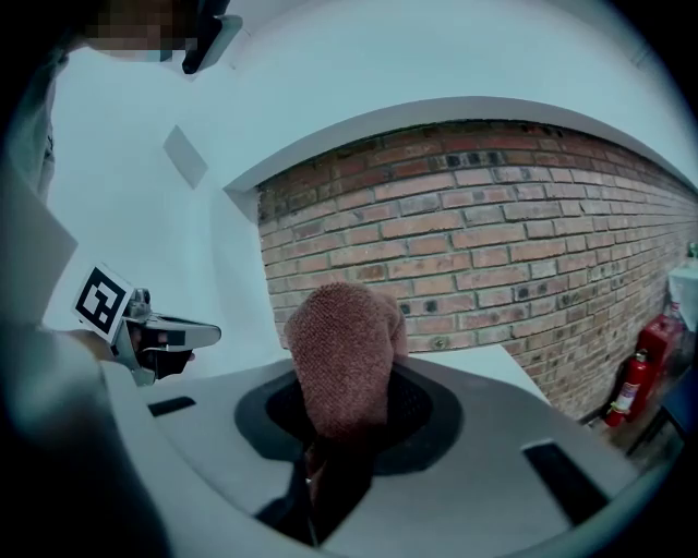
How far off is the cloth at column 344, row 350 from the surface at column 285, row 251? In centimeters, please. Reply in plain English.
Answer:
Roughly 59.2 cm.
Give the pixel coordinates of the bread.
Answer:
I don't see the bread anywhere in the frame.
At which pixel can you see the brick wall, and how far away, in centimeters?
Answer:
column 491, row 252, 38.6 cm
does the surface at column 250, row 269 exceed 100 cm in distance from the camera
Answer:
No.
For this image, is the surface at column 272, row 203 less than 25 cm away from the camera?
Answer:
No.
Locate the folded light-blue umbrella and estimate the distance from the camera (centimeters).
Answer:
I can't see the folded light-blue umbrella here.
